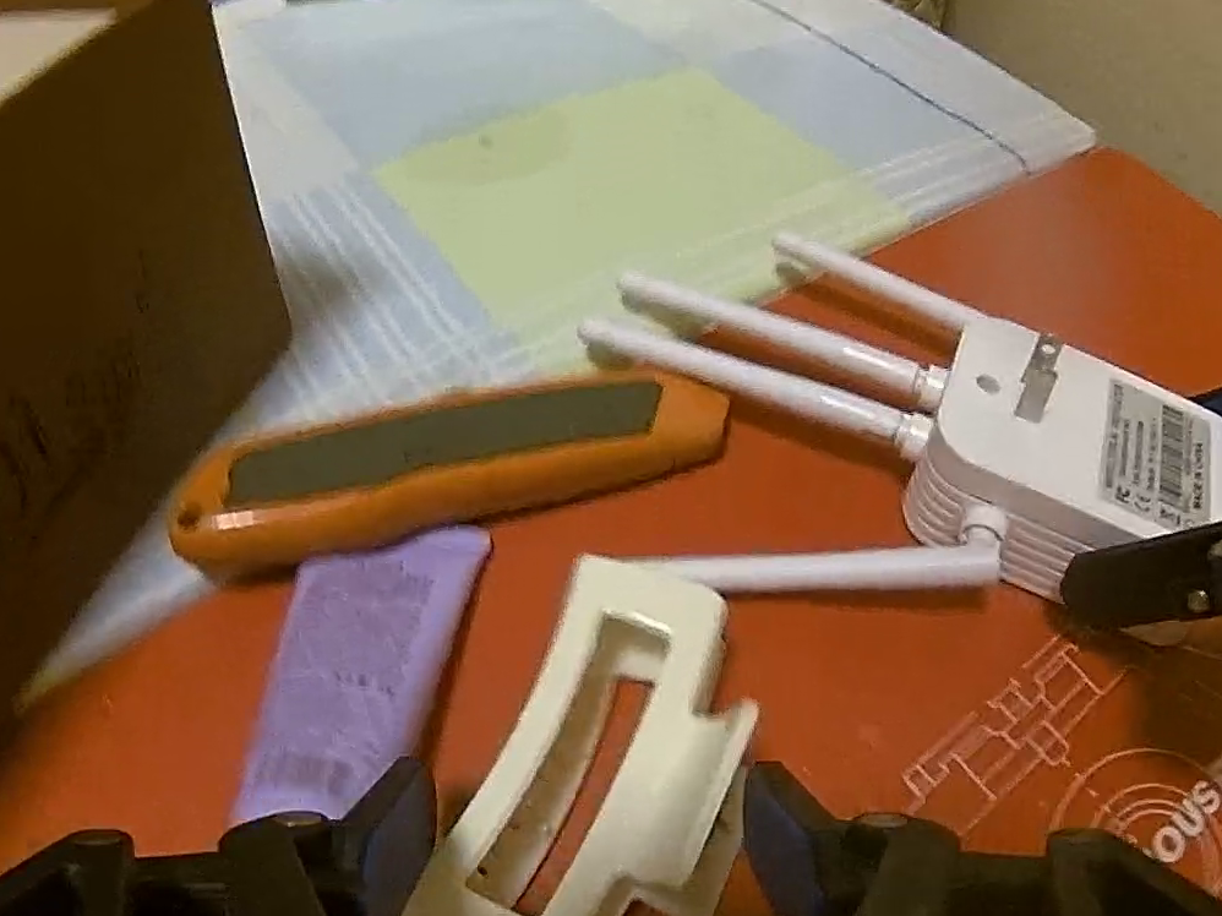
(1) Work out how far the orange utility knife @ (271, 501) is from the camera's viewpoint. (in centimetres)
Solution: The orange utility knife @ (271, 501) sits about 19.7 centimetres away.
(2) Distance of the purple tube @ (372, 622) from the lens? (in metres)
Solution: Looks like 0.191 metres.
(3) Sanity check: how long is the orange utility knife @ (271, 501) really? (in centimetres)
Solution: It measures roughly 14.0 centimetres.
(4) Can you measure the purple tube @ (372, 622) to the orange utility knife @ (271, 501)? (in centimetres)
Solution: I'd say 3.7 centimetres.
